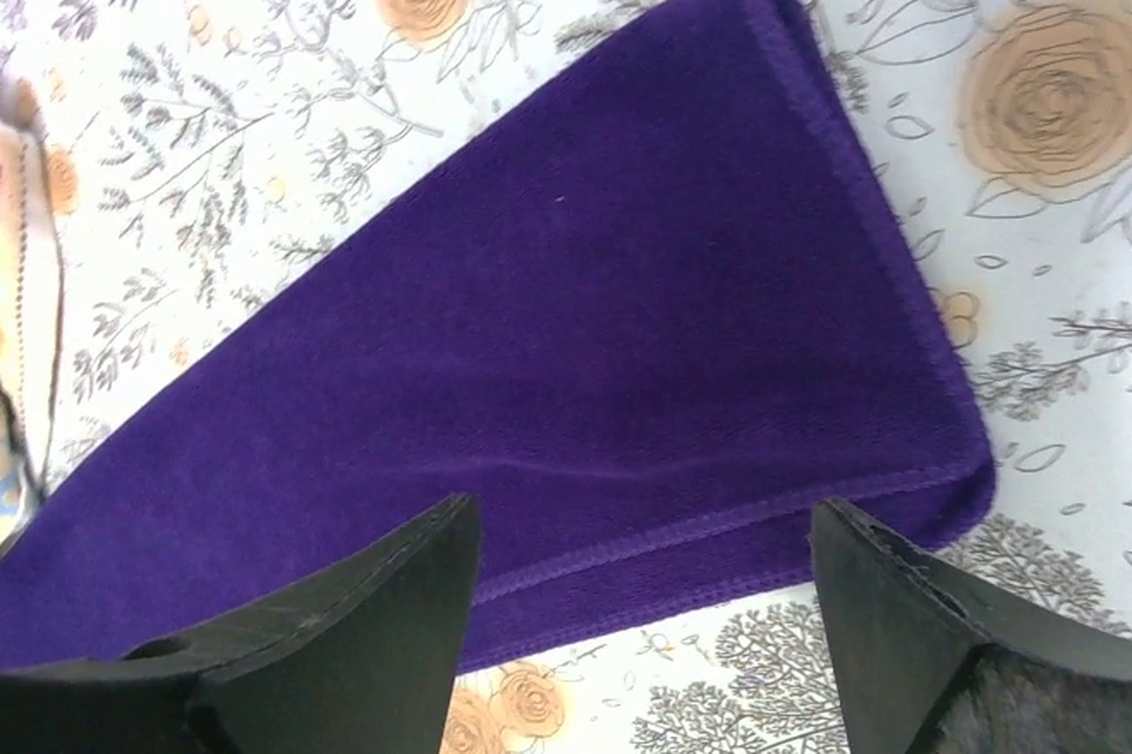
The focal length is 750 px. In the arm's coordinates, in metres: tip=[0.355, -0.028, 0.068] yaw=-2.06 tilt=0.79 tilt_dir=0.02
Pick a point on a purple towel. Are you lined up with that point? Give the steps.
Purple towel: at (617, 342)
Going straight down, the gripper lands at: (743, 443)
Offset right in the picture ≈ -0.039 m
Offset up in the picture ≈ 0.025 m
Picture right, in the arm's axes = (cos(yaw), sin(yaw)) = (cos(-2.06), sin(-2.06)) = (-0.470, -0.883)
Picture up, in the arm's axes = (-sin(yaw), cos(yaw)) = (0.883, -0.470)
Move = offset right × picture right + offset up × picture up = -0.039 × (-0.470, -0.883) + 0.025 × (0.883, -0.470) = (0.040, 0.023) m
New position = tip + move = (0.355, -0.028) + (0.040, 0.023) = (0.395, -0.005) m
Length of the move = √(0.040² + 0.023²) = 0.046 m
Lined up (within 0.02 m)? 0.046 ≥ 0.02, so no
